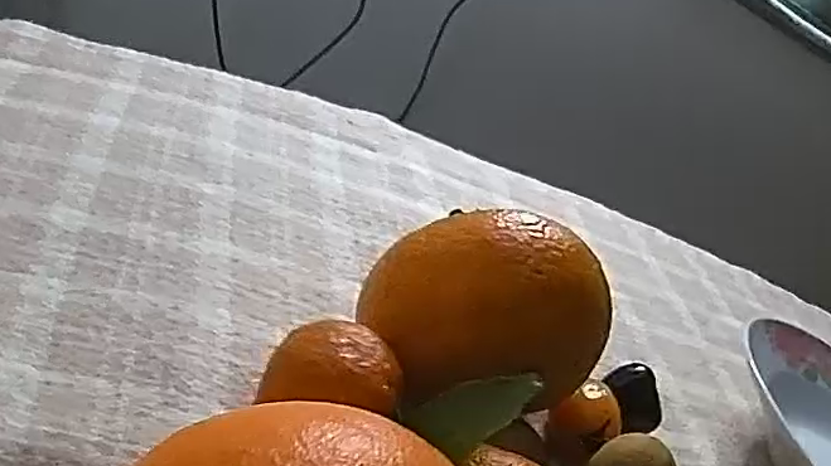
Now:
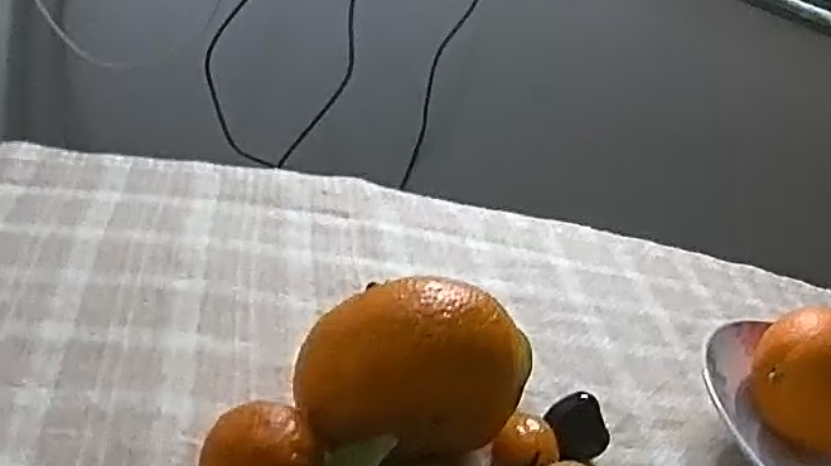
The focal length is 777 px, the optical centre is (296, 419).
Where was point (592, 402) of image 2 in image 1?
[648, 376]
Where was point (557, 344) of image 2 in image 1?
hidden
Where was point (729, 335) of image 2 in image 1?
[760, 331]
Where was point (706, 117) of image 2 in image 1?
[702, 121]
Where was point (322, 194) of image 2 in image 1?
[347, 124]
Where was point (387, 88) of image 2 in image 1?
[393, 38]
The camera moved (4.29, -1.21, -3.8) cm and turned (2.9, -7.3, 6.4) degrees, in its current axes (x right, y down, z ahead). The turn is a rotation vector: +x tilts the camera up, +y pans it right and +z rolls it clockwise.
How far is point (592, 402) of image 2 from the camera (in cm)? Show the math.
In image 1: (648, 376)
Lens distortion: too large to triangulate
Estimated depth ≈ 27.1 cm
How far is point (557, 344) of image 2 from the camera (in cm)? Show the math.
In image 1: hidden, so can't triangulate
Estimated depth ≈ 33.9 cm
